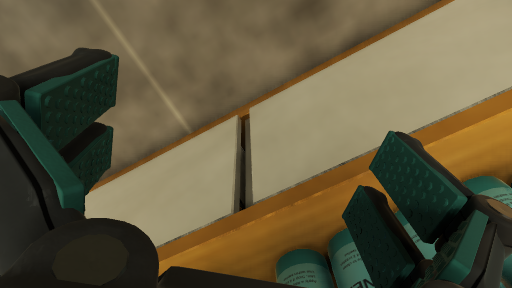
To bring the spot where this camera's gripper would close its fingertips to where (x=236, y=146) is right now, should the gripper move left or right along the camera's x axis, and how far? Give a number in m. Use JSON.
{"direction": "left", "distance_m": 0.026}

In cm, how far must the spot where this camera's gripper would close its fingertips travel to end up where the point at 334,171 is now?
16.8

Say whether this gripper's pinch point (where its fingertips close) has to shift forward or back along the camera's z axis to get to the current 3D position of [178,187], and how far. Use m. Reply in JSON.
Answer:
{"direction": "forward", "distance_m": 0.299}

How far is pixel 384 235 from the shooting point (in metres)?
0.114

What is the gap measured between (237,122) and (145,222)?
0.742 feet

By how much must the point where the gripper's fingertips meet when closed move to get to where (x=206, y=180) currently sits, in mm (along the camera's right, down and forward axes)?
(-64, 48, 273)

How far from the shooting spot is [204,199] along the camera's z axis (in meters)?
0.364

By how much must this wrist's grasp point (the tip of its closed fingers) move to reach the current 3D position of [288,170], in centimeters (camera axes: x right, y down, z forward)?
(3.9, 2.7, 19.5)

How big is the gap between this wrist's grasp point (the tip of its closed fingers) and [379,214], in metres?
0.062

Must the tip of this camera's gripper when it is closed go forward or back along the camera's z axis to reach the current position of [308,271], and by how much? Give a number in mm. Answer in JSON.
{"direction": "forward", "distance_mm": 138}

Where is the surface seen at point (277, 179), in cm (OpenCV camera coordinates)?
(2.3, 3.9, 32.0)

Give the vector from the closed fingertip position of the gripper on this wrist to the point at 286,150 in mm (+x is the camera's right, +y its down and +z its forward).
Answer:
(41, 6, 231)

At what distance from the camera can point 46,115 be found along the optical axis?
7.3 centimetres

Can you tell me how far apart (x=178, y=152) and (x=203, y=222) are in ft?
0.818

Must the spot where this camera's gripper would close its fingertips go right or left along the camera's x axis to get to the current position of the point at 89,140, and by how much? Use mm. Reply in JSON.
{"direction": "left", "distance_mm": 58}

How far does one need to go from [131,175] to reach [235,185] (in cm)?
30.8

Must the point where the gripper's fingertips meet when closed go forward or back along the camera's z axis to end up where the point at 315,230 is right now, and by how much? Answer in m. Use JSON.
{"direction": "forward", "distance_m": 0.155}

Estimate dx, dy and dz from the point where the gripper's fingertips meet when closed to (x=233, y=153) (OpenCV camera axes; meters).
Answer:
(-0.029, 0.012, 0.298)

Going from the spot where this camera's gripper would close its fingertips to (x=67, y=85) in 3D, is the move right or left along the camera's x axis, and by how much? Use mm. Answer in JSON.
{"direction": "left", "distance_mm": 47}

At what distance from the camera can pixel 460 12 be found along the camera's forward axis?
42.6 centimetres
